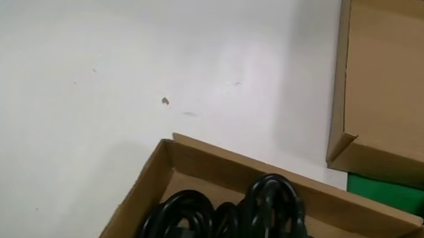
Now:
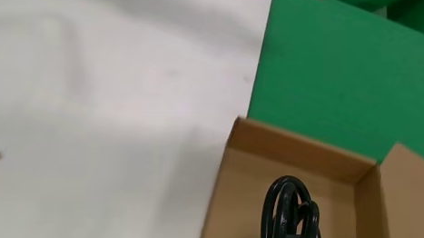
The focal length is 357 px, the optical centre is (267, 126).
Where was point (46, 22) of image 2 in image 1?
out of view
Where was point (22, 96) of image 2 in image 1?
out of view
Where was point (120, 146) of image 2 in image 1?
out of view
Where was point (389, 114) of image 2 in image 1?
out of view
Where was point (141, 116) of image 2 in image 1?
out of view
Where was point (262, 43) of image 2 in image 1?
out of view
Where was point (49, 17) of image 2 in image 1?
out of view
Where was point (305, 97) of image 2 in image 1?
out of view
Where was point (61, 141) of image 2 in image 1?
out of view
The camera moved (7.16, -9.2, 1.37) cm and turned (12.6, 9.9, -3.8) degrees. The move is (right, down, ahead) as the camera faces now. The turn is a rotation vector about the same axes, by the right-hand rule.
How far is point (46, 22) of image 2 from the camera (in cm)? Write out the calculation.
Same point in image 1: out of view, so can't triangulate
Depth: about 46.2 cm
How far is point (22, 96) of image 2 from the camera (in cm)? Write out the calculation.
Same point in image 1: out of view, so can't triangulate
Depth: about 38.2 cm
